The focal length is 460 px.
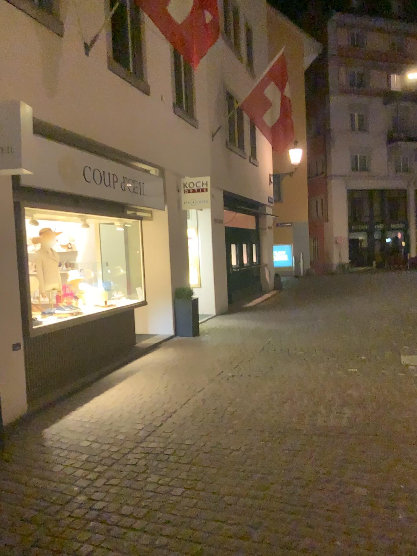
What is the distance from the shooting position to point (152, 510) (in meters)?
2.93

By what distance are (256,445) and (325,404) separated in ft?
3.52

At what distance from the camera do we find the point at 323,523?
2.62 m

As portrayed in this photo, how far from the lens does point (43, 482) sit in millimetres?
3391

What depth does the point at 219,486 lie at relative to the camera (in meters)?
3.12

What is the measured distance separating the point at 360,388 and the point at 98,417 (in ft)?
8.81

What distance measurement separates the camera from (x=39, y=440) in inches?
159

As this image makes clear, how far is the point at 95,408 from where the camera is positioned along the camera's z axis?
4.76 m

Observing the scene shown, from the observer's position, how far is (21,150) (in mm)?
4004

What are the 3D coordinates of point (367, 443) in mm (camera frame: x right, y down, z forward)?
(1233, 1324, 3566)

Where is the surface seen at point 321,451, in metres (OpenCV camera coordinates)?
(0.86, 1.36, 3.49)

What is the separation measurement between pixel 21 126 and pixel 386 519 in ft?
13.1

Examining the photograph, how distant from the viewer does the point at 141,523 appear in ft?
9.20

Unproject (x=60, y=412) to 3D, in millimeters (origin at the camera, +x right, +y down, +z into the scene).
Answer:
(-1477, 1417, 4641)

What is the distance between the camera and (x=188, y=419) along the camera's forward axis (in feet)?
14.4
